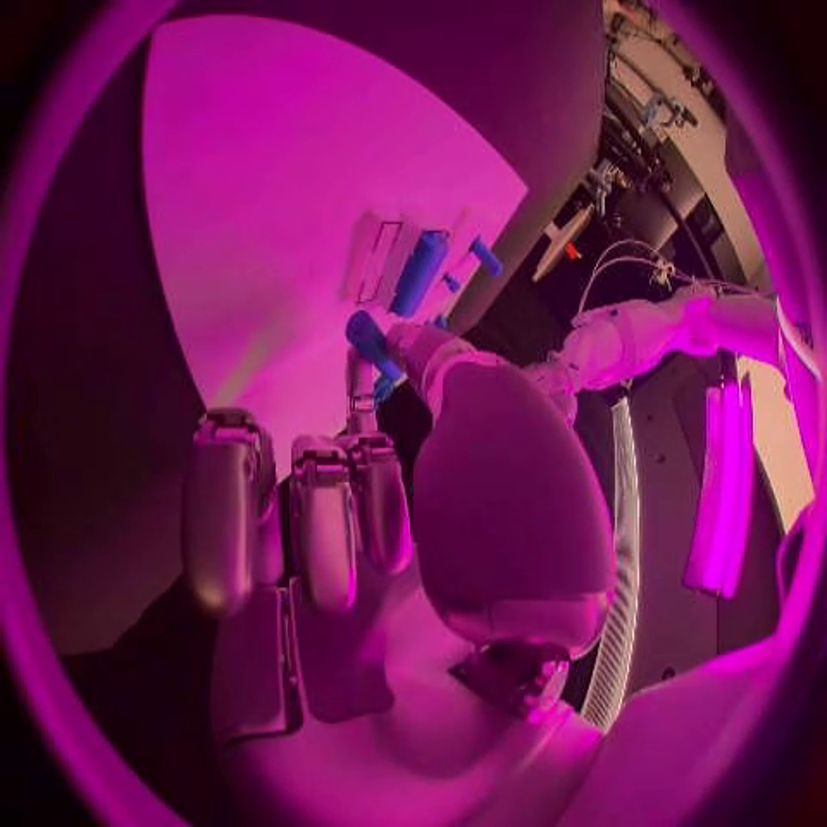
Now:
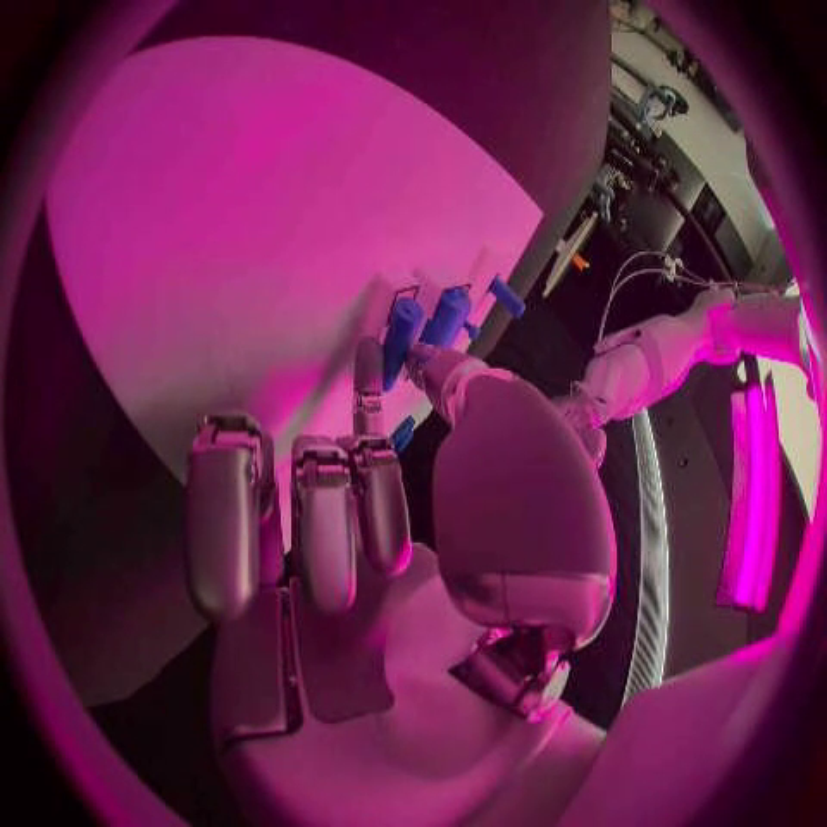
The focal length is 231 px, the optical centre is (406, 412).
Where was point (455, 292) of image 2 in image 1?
[435, 235]
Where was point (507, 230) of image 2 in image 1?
[489, 196]
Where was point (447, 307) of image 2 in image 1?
[426, 246]
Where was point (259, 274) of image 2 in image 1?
[281, 189]
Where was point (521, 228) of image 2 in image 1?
[504, 198]
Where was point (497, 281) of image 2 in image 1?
[479, 242]
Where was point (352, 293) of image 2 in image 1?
[348, 222]
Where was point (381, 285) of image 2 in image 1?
[372, 219]
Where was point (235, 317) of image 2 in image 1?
[258, 219]
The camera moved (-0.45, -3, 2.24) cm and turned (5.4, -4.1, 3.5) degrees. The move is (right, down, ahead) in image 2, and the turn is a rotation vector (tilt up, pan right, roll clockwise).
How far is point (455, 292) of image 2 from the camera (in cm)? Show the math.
Same point in image 1: (435, 235)
Lens distortion: too large to triangulate
Estimated depth ≈ 13.4 cm
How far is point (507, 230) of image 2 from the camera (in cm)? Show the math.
Same point in image 1: (489, 196)
Lens distortion: too large to triangulate
Estimated depth ≈ 18.1 cm
